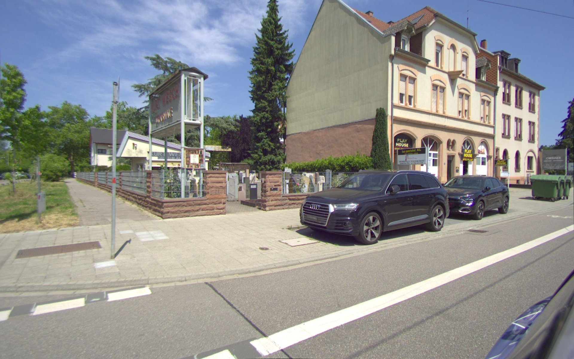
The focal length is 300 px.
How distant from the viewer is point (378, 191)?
7178 millimetres

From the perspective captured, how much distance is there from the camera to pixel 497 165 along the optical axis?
28.4 m

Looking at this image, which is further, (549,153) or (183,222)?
(549,153)

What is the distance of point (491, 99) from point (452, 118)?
737cm

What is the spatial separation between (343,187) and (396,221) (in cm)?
165

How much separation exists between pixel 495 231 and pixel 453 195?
2.46m

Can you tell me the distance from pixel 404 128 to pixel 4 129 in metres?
22.4

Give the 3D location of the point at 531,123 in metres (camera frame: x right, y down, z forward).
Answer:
(27.82, -5.70, 33.26)

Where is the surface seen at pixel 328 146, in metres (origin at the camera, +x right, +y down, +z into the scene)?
(3.79, -2.40, 24.84)

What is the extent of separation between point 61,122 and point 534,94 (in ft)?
301

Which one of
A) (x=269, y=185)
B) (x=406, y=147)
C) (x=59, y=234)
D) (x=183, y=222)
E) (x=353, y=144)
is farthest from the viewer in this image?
(x=353, y=144)

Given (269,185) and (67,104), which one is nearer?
(269,185)

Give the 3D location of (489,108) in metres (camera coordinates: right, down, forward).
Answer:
(19.41, -6.14, 27.94)

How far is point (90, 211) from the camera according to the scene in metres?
10.2

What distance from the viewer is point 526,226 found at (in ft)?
30.1

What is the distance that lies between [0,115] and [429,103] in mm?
25567

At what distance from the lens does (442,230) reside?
8545mm

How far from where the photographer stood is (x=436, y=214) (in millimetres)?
8578

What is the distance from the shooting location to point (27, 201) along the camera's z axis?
12.7 metres

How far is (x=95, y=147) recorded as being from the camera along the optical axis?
62.5m

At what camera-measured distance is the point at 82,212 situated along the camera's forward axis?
10.1 meters

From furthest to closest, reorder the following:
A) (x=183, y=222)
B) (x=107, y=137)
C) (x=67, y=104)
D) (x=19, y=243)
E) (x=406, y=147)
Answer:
(x=67, y=104) → (x=107, y=137) → (x=406, y=147) → (x=183, y=222) → (x=19, y=243)

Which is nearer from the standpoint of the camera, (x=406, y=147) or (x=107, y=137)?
(x=406, y=147)
